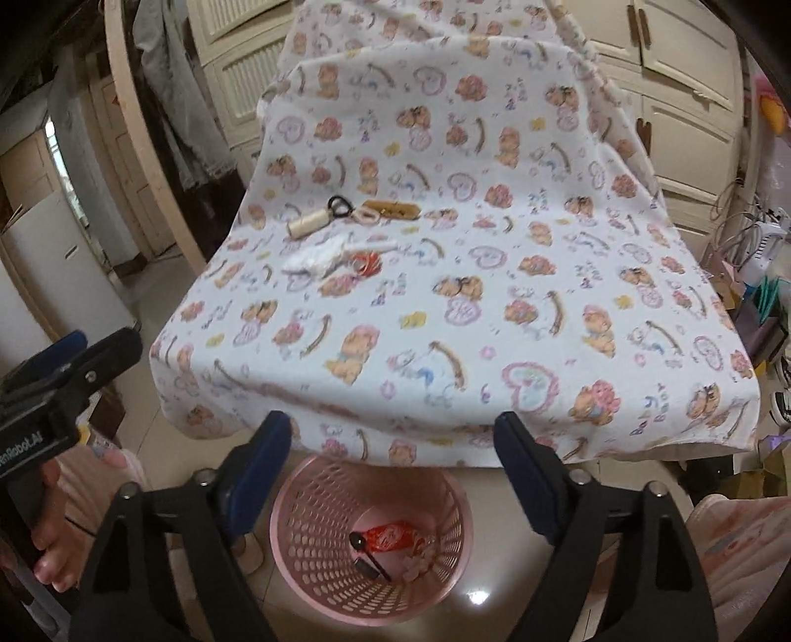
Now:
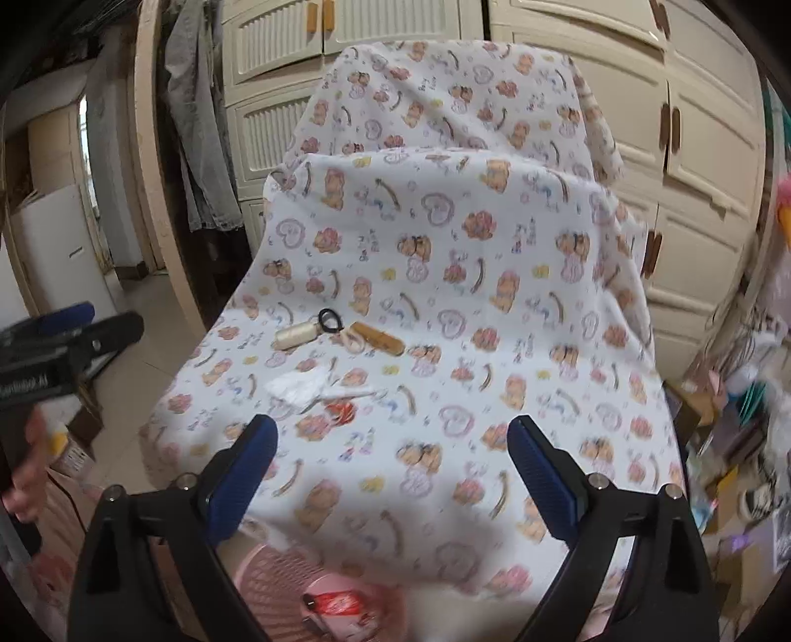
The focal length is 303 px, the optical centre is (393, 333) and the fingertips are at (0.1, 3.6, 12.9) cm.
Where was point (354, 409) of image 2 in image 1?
[380, 262]
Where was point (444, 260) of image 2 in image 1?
[444, 124]
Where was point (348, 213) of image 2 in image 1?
[345, 99]
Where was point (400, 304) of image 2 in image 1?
[408, 176]
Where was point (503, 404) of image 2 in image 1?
[531, 242]
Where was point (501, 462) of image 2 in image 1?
[546, 285]
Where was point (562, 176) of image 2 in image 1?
[538, 42]
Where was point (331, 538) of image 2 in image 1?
[375, 383]
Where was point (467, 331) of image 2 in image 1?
[479, 192]
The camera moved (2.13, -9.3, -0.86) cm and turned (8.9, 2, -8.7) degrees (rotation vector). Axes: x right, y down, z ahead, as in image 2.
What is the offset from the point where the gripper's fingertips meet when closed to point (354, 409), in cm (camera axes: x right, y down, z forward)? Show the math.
In image 1: (380, 262)
Lens distortion: small
Without the rotation = (380, 262) rotated by (-8.9, -2, 8.7) degrees = (377, 308)
Shift in y = 308 − 409 = -101 px
Pixels from centre = 308 − 333 = -25 px
Depth = (focal length × move down − pixels from centre × move ahead) / shift = (303 × (-9.3) − (-25) × (-0.86)) / (-101) = (-2817.9 − 21.5) / (-101) = -2839.4 / (-101) = 28.1 cm
Right of the camera ≈ -3.7 cm
Down from the camera ≈ 7.3 cm
From the fingertips = (right, down, depth) − fingertips = (-3.7, 7.3, 28.1) − (0.1, 3.6, 12.9) = (-3.8, 3.7, 15.2) cm
If I closed now, would that point be between the fingertips? no
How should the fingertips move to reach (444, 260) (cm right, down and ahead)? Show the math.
In image 1: (444, 124)
Lens distortion: too large to triangulate
Depth by eye ≈ 30.4 cm
Right of the camera ≈ 5.3 cm
Down from the camera ≈ -7.6 cm
From the fingertips = (right, down, depth) − fingertips = (5.3, -7.6, 30.4) − (0.1, 3.6, 12.9) = (5.2, -11.2, 17.5) cm
If I closed now, would that point be between the fingertips? no
